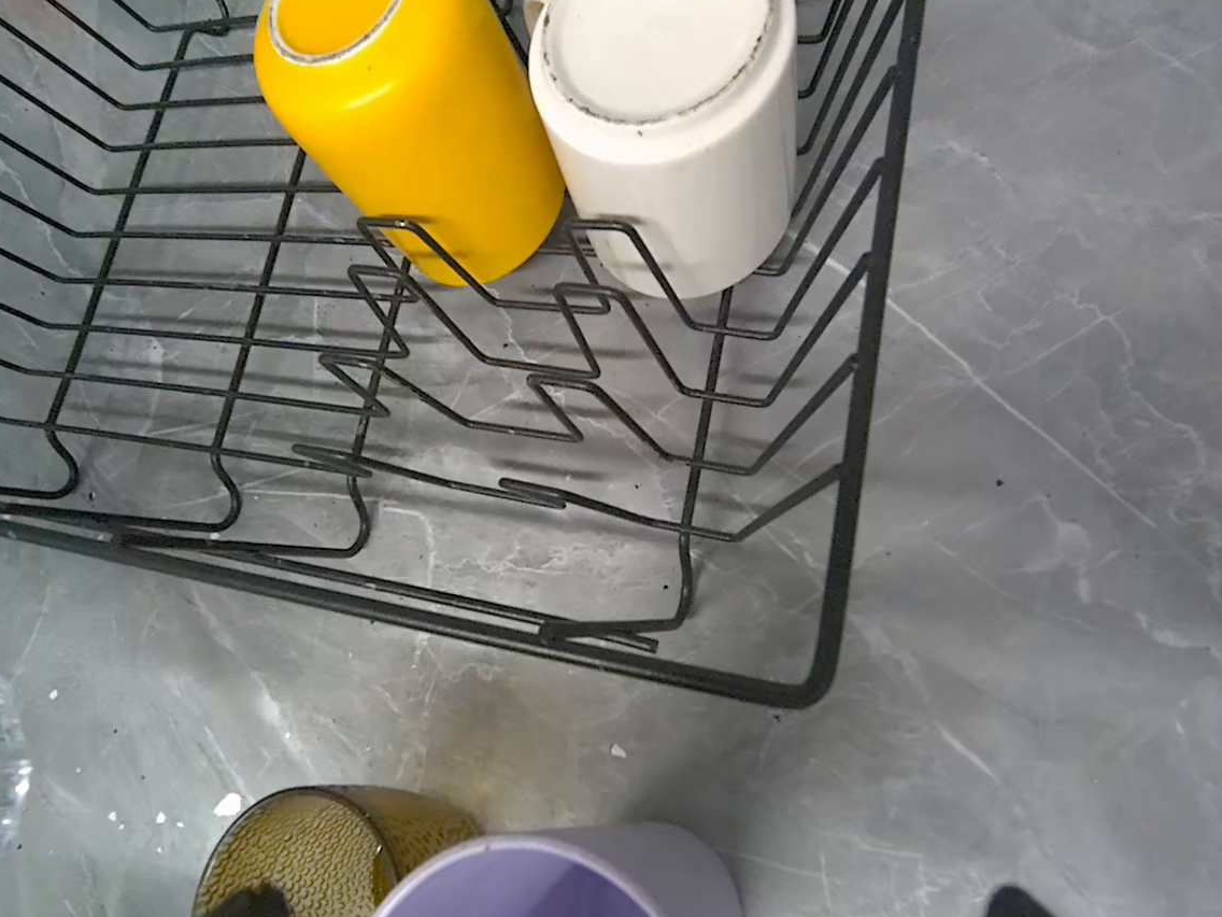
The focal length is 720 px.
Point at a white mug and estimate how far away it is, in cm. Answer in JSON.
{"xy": [663, 29], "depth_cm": 21.4}
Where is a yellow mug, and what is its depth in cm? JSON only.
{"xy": [391, 73], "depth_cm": 22.1}
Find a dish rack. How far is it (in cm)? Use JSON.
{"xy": [67, 325], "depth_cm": 40.5}
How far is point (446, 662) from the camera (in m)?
0.30
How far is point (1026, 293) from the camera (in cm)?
27.6
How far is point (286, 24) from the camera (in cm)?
23.1
